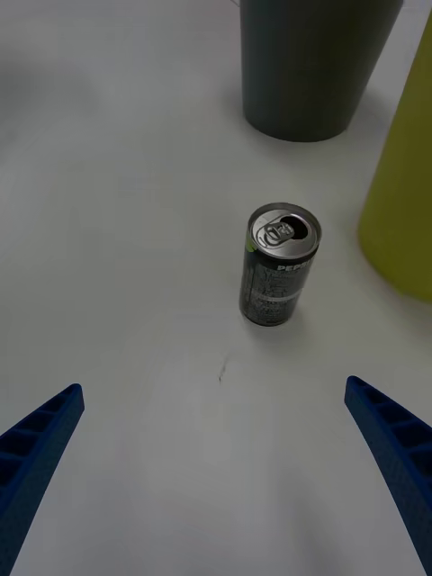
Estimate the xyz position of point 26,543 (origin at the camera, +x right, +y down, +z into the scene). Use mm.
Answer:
(-121, 164, 227)

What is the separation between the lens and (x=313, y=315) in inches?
12.82

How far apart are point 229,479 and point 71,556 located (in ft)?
0.366

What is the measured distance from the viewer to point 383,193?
30.9 centimetres

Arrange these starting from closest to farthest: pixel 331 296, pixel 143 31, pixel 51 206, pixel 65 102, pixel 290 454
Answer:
pixel 290 454 < pixel 331 296 < pixel 51 206 < pixel 65 102 < pixel 143 31

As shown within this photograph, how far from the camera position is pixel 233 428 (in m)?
0.268

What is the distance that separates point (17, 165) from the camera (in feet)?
1.421

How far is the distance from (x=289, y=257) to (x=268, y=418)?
12.7 centimetres

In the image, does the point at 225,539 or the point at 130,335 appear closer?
the point at 225,539

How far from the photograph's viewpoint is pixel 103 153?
1.465 ft

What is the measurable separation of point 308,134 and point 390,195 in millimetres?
201

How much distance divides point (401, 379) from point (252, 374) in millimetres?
126

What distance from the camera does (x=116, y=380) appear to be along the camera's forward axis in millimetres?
286

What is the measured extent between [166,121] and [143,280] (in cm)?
26.9

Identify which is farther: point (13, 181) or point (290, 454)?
point (13, 181)

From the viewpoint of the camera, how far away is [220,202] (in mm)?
404

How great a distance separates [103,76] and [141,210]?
0.311m

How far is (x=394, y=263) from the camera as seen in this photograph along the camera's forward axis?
32.7 cm

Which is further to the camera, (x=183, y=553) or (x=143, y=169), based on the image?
(x=143, y=169)

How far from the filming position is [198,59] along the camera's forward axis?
0.589 m

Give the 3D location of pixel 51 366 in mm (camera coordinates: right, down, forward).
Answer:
(-133, 63, 292)

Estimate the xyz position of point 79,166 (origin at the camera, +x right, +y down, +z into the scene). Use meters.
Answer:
(-0.163, -0.153, 0.432)

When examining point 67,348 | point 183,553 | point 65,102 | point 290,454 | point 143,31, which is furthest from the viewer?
point 143,31
